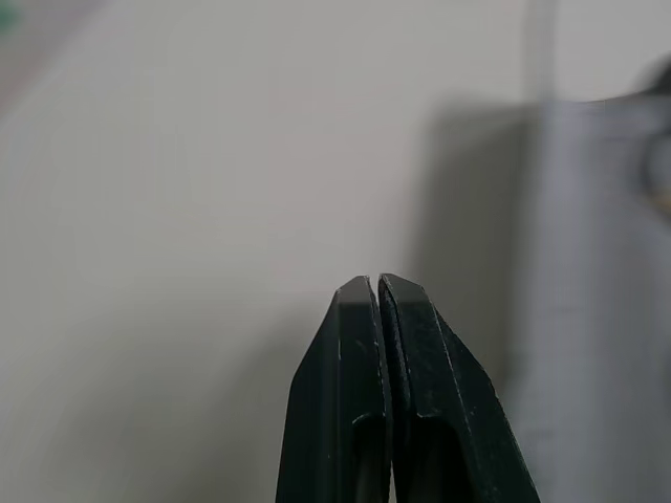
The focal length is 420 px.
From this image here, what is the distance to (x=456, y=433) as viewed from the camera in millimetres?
57

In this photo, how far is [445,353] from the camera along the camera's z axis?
0.068m

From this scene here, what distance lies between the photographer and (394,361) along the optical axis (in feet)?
0.224

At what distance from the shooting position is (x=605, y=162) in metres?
0.141

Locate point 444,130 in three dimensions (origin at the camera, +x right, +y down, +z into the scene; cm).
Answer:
(4.5, -5.1, 17.3)

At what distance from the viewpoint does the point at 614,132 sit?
0.147 m

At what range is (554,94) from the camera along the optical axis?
16.8 cm

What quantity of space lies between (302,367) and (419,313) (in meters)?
0.023

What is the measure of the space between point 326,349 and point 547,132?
0.430 ft

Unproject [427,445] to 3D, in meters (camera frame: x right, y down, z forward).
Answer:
(0.013, 0.028, 0.060)

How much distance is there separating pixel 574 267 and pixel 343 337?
8.9 centimetres

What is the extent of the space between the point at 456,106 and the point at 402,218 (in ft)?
0.197

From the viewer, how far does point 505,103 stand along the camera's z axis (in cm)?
17.2

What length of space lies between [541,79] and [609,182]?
62 mm

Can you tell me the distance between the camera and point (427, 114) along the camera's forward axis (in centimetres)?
18.0

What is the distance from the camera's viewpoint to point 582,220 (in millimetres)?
131

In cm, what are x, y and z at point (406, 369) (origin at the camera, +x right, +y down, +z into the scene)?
(1.1, 1.8, 6.5)

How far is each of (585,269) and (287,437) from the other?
0.106 metres

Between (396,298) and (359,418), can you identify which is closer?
(359,418)
